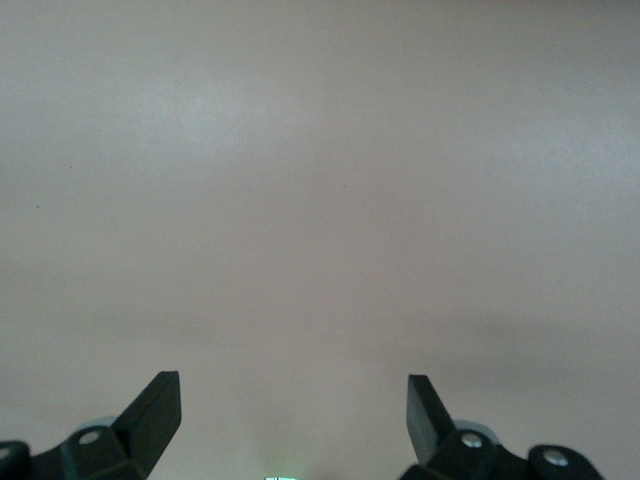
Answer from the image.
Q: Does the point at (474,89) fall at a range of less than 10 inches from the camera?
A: no
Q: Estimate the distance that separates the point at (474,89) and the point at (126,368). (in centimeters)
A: approximately 71.0 centimeters
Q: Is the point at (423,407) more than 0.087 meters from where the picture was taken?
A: yes
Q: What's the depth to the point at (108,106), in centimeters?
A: approximately 60.2 centimeters
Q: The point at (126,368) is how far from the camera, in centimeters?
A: approximately 65.3 centimeters
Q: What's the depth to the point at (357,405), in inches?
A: approximately 24.7 inches
